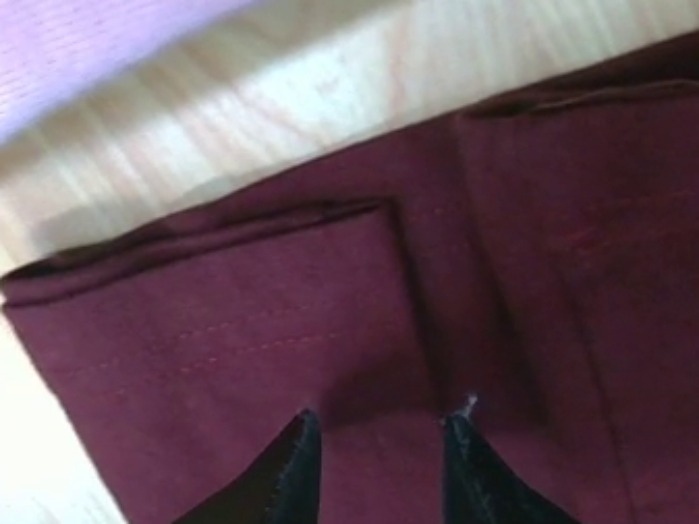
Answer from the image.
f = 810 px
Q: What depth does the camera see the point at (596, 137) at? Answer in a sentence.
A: In camera coordinates, the point at (596, 137) has a depth of 12.0 cm.
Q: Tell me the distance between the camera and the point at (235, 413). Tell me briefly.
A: The point at (235, 413) sits 15.8 cm from the camera.
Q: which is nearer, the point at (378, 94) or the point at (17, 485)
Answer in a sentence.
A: Of the point at (17, 485) and the point at (378, 94), the one nearer the lens is the point at (378, 94).
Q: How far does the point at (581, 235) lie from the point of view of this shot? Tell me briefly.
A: The point at (581, 235) sits 12.7 cm from the camera.
